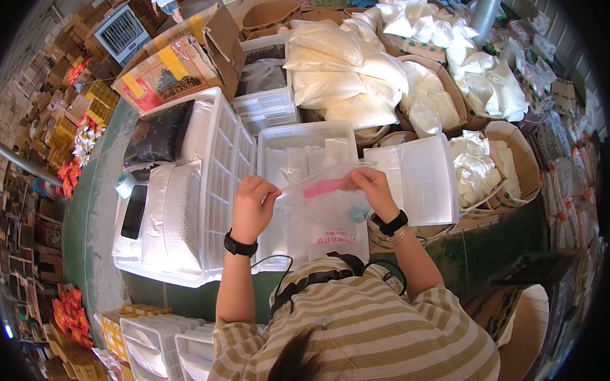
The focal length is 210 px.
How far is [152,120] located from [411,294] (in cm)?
82.4

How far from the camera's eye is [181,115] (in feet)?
1.67

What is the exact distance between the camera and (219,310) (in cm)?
32.8

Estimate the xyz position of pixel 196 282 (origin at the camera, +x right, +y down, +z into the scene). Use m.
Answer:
(-0.255, 0.220, 0.413)

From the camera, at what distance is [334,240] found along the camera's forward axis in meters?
0.67

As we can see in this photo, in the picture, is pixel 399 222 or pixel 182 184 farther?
pixel 182 184

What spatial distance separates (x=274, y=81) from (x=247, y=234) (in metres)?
0.74

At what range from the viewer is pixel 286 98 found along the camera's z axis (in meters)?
0.83

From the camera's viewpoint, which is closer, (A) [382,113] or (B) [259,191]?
(B) [259,191]

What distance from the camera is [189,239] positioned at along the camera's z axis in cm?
40.7

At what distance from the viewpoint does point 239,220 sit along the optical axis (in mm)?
341

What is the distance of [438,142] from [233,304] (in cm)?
94.7

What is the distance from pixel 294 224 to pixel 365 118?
1.851ft

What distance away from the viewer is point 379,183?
1.242 feet

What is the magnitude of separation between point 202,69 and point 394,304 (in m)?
0.81

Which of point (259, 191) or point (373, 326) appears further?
point (259, 191)

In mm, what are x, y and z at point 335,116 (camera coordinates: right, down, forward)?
(144, -342, 922)

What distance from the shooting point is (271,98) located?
2.679 feet

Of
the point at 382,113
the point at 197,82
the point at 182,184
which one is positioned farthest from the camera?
the point at 382,113

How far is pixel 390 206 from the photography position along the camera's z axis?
0.38m

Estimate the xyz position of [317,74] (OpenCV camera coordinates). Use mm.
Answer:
(57, -483, 778)

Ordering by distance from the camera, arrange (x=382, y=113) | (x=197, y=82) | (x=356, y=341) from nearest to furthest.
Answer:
(x=356, y=341) < (x=197, y=82) < (x=382, y=113)

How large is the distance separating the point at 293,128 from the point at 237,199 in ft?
2.04
